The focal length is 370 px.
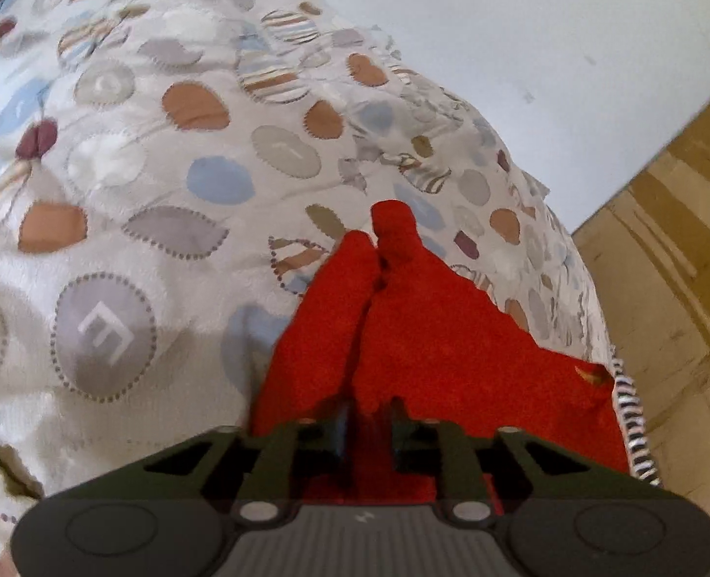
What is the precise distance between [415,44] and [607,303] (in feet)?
3.783

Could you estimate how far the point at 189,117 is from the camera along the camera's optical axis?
9.43 inches

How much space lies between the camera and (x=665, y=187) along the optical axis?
39.72 inches

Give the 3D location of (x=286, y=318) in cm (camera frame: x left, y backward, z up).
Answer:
(3.6, -18.9, -1.5)

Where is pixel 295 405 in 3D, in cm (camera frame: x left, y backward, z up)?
(2.5, -14.5, -4.8)

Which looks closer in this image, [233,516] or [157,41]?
[233,516]

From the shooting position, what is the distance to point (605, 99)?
3.411ft

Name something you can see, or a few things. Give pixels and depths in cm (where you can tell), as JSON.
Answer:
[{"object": "small red garment", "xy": [435, 331]}, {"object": "patterned bedspread", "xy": [141, 184], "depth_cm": 18.9}]

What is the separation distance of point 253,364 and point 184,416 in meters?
0.043

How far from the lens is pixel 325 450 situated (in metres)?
0.092

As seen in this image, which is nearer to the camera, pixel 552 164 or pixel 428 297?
pixel 428 297

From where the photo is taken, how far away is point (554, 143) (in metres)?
1.208

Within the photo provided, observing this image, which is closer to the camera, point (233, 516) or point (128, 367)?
point (233, 516)

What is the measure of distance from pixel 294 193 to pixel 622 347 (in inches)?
45.97

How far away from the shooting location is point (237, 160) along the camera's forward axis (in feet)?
0.817

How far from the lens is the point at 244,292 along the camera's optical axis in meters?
0.183

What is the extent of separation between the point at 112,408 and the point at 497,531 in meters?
0.143

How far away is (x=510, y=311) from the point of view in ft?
1.210
